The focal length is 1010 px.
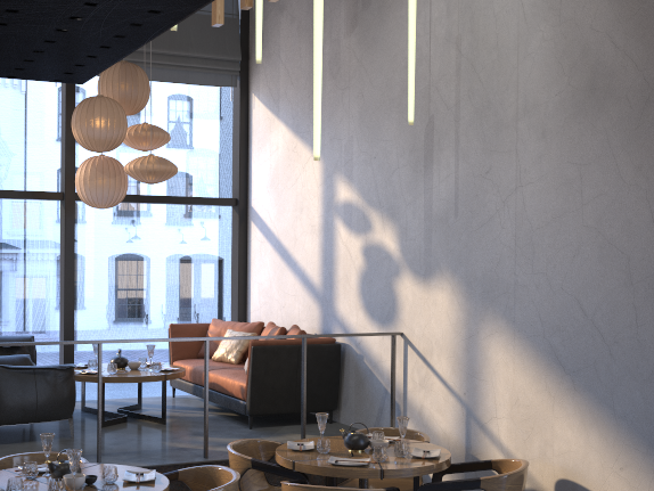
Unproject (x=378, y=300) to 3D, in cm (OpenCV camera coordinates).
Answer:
(41, 44, 813)

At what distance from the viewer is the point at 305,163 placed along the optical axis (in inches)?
369

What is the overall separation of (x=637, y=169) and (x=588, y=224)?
1.60ft

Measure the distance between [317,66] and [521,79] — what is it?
63.8 inches

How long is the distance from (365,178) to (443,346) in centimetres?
175

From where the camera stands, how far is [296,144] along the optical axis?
376 inches

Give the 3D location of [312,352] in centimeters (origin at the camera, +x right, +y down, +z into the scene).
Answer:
(-12, 90, 844)

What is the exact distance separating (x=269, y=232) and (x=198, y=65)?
6.17 feet

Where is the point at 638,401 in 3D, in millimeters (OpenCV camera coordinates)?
(1708, 857, 5577)

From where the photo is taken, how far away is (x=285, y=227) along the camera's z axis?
9.76 m

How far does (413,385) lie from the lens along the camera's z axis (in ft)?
25.1

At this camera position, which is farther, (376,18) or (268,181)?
(268,181)

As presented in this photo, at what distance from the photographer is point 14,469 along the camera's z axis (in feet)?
18.4

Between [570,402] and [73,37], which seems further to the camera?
[570,402]

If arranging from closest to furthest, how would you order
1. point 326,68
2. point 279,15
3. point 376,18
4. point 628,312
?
1. point 628,312
2. point 376,18
3. point 326,68
4. point 279,15

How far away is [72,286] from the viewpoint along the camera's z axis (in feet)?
32.0

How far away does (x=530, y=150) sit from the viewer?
6.46 m

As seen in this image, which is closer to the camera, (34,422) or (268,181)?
(34,422)

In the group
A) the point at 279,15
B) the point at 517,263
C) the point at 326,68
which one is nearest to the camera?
the point at 517,263

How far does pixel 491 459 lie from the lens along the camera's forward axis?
20.7 feet

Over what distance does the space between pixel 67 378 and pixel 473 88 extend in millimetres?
3725

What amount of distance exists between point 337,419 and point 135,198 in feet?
10.3

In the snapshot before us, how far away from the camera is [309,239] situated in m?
9.28
